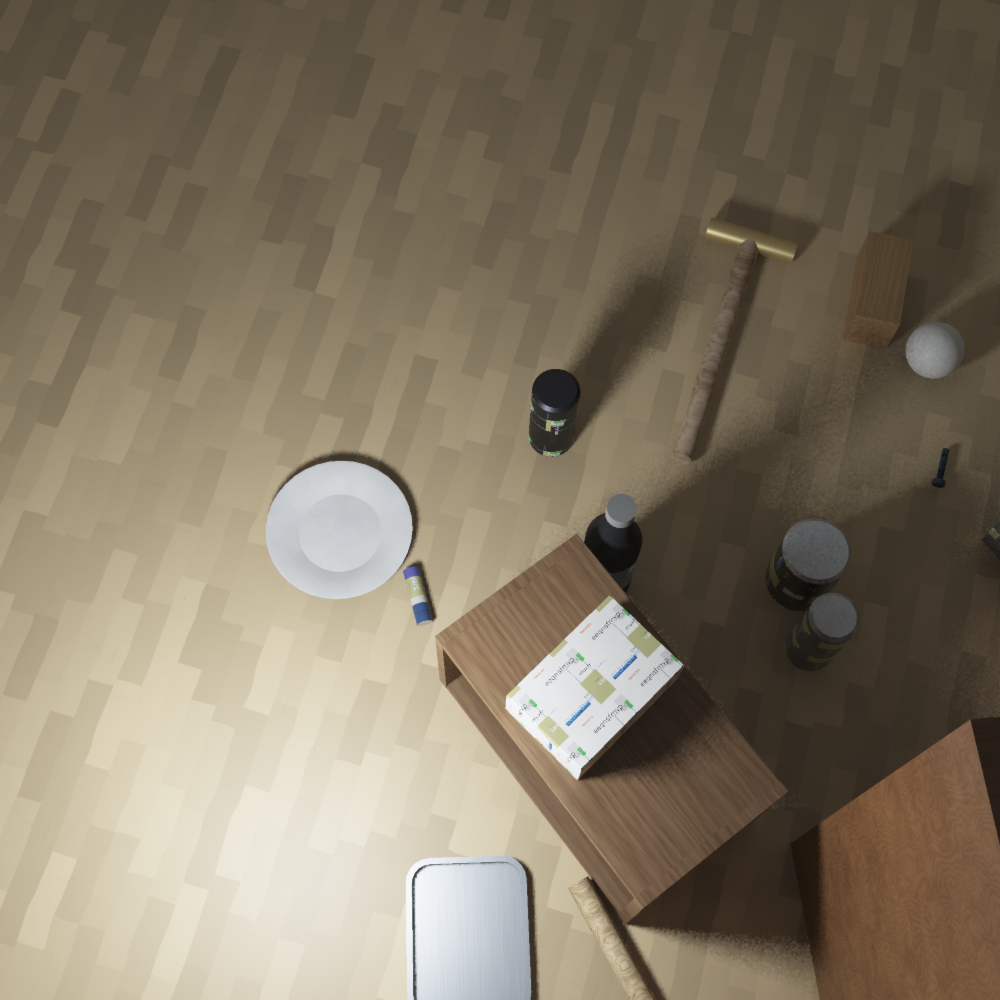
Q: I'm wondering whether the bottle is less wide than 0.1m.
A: yes
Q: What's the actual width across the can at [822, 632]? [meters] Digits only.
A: 0.05
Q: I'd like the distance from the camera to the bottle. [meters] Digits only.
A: 1.50
